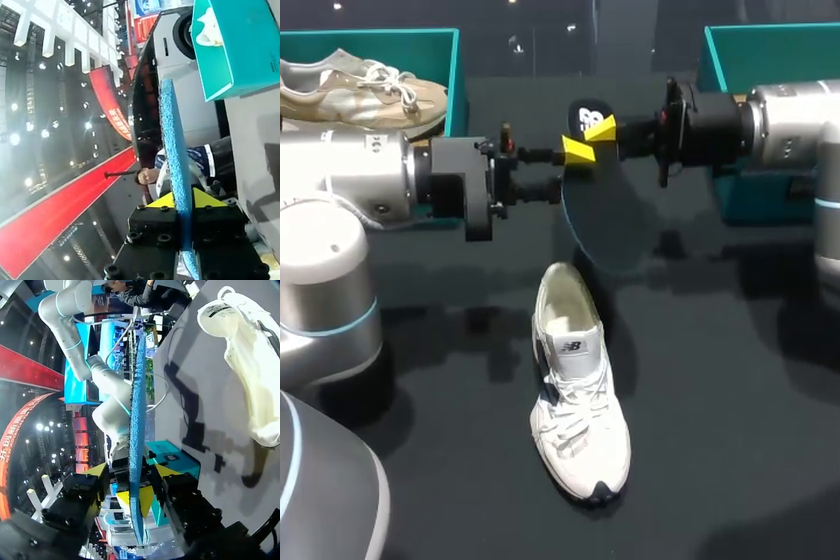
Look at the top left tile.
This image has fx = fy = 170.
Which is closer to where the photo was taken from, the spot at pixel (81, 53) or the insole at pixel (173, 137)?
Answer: That's the insole at pixel (173, 137).
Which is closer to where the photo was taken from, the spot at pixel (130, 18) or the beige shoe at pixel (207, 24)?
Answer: That's the beige shoe at pixel (207, 24).
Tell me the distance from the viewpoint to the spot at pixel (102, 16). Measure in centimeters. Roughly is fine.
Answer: The camera is 616 cm from the spot at pixel (102, 16).
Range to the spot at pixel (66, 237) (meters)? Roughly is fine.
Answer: Maybe 4.89 m.
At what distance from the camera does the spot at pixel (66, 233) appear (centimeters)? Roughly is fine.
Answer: Depth: 495 cm.
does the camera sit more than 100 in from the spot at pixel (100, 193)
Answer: yes
